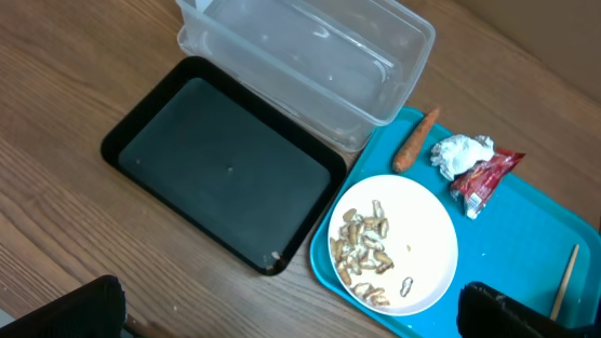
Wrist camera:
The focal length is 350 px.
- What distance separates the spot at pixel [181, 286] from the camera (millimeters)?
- About 420 millimeters
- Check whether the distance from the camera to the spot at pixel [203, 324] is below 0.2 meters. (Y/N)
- N
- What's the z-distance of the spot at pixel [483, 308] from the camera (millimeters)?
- About 85 millimeters
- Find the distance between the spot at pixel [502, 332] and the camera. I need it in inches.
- About 3.1 inches
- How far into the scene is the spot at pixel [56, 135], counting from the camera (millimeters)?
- About 438 millimeters
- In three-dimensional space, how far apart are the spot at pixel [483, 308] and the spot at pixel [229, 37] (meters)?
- About 0.414 meters
